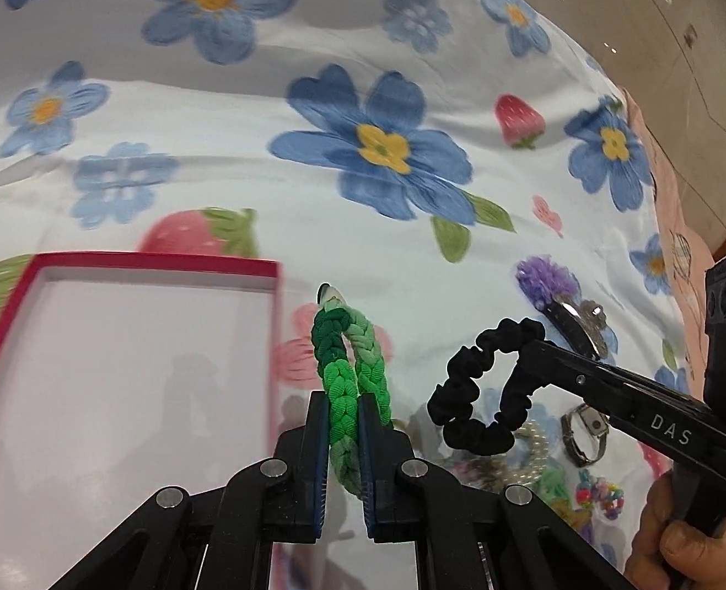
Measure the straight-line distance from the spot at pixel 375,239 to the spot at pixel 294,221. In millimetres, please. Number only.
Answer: 75
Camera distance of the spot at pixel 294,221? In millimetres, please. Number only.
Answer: 286
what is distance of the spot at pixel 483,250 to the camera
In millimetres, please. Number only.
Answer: 366
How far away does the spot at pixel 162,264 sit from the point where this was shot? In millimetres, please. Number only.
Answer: 214
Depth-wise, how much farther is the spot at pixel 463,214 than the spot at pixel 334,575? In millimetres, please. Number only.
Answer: 273
